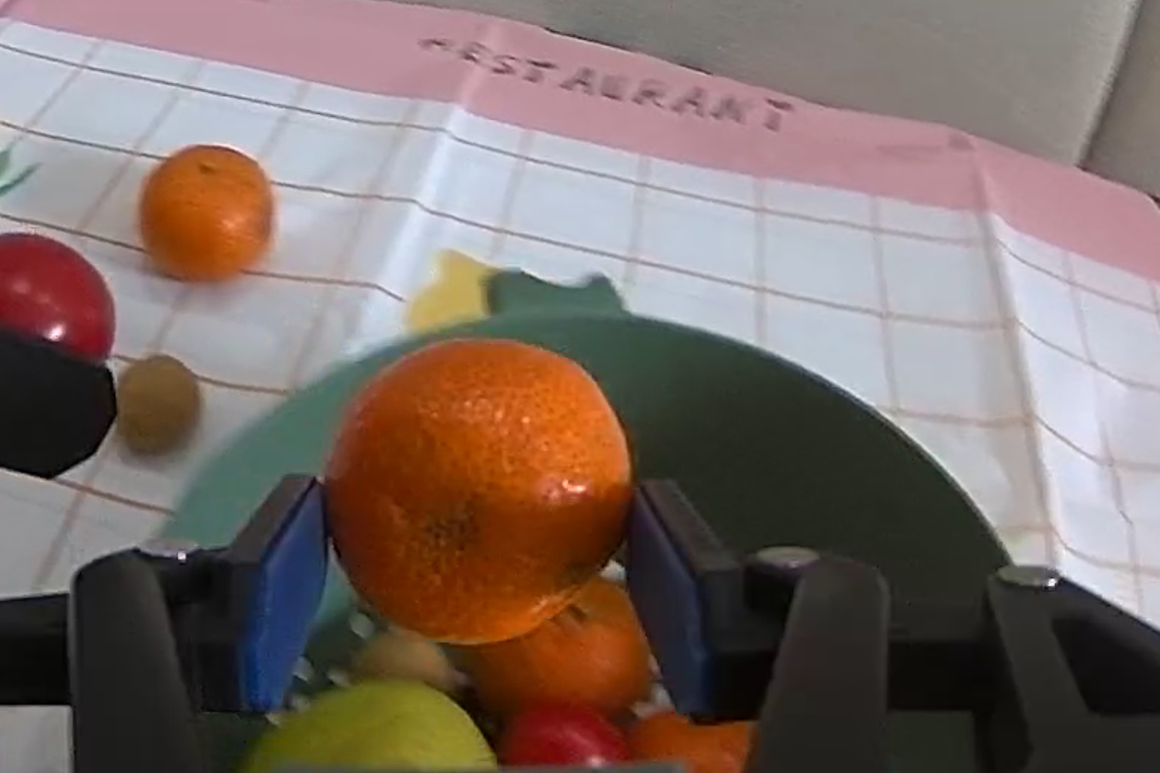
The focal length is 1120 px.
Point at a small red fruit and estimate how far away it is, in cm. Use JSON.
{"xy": [564, 736], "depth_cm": 22.8}
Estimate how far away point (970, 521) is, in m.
0.230
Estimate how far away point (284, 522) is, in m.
0.123
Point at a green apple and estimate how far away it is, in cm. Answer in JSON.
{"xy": [371, 736], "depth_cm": 21.0}
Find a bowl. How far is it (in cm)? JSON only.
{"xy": [794, 413], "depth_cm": 25.6}
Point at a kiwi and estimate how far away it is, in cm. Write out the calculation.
Pixel: (157, 402)
Opposite edges: (158, 458), (161, 355)
Apparent size = √((161 − 158)² + (458 − 355)²) = 103 px
Physical size ≈ 3.0 cm
Depth = focal length × physical size / apparent size = 1120 × 3.0 / 103 = 32.6 cm
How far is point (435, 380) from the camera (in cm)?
14.0
